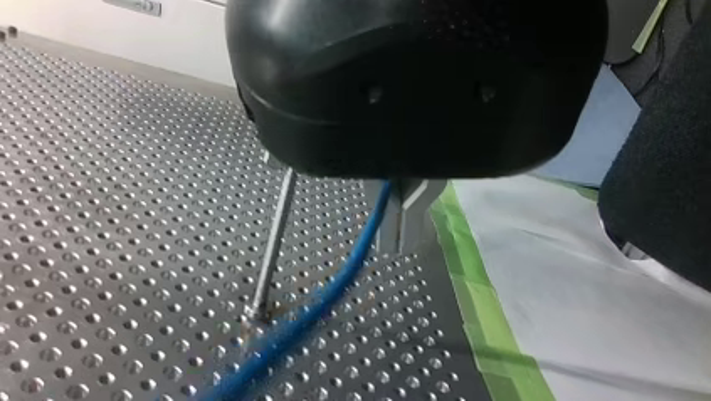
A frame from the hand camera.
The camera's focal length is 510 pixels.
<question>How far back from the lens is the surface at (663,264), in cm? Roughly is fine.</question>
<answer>67 cm</answer>
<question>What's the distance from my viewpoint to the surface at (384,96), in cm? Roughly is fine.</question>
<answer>8 cm</answer>
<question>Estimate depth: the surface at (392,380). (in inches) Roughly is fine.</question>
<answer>12 in</answer>
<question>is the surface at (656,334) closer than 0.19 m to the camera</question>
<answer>no</answer>
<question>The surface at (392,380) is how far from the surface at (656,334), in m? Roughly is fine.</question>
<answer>0.31 m</answer>
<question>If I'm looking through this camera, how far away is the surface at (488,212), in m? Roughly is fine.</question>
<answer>0.60 m</answer>
